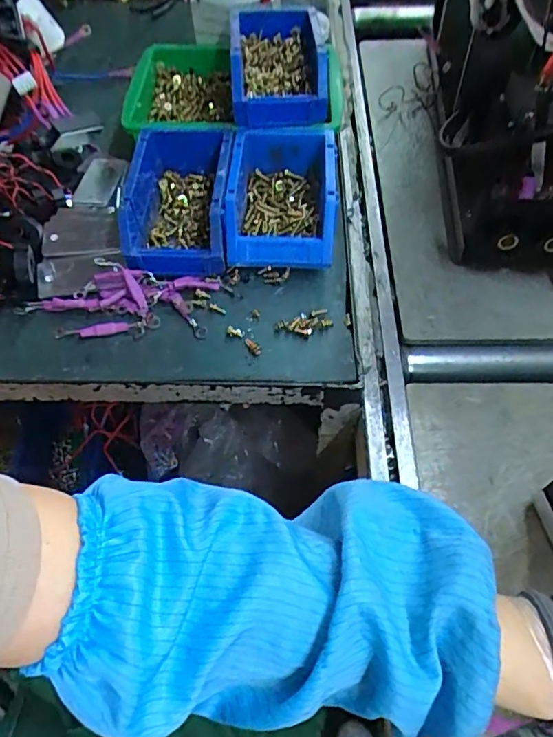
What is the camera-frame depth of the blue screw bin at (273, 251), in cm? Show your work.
Edge pixels: (282, 128), (282, 267)
Physical size across the line of sight ≈ 15.0 cm
Apparent size = 267 - 128 = 139 px
Focal length ≈ 510 px
Distance from the camera = focal length · physical size / apparent size = 510 · 15.0 / 139 = 55.0 cm
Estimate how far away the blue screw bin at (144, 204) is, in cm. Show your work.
Edge pixels: (177, 130), (176, 277)
Physical size across the line of sight ≈ 15.9 cm
Apparent size = √((177 - 176)² + (277 - 130)²) = 147 px
Distance from the camera = focal length · physical size / apparent size = 510 · 15.9 / 147 = 55.2 cm
